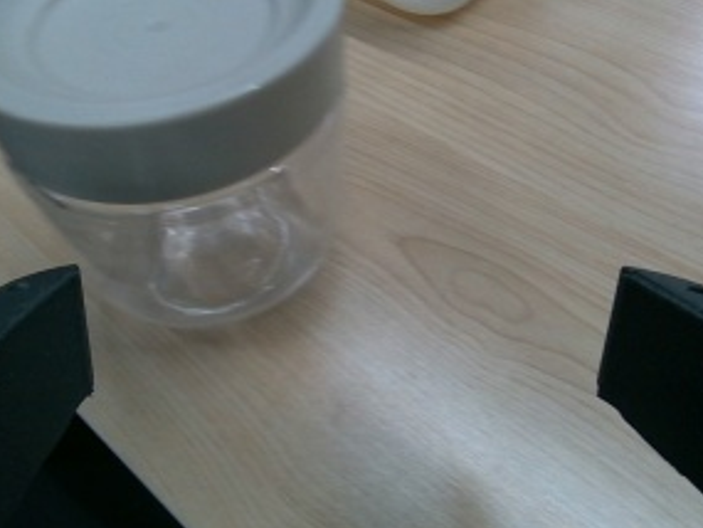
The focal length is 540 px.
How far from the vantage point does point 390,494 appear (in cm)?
13.5

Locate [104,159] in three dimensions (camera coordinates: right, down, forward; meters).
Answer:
(-0.042, -0.018, 0.088)

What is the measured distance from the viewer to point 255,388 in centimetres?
14.8

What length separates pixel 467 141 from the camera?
20.5 centimetres

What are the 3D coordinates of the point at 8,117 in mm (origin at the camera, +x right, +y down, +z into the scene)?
(-58, -25, 85)

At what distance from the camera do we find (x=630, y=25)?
24.9cm

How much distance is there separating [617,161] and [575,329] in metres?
0.074

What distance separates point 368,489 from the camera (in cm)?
13.5

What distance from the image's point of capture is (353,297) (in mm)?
166

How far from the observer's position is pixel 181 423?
0.142m

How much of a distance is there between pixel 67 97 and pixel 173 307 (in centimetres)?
7.9

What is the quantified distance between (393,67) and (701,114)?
0.119 metres

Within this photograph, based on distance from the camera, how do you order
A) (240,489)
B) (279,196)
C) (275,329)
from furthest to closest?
(279,196) > (275,329) > (240,489)

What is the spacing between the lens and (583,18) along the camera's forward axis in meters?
0.251

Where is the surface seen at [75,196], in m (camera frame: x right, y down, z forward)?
(-0.053, -0.013, 0.097)

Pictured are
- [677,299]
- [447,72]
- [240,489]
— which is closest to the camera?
[677,299]

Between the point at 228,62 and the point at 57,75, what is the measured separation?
3.3 cm

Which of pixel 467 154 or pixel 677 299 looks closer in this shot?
pixel 677 299

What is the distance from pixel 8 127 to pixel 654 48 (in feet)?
0.825

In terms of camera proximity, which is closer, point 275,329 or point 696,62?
point 275,329

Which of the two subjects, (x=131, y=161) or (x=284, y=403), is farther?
(x=284, y=403)

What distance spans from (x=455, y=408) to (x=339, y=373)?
3.2 cm

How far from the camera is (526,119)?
0.212 metres
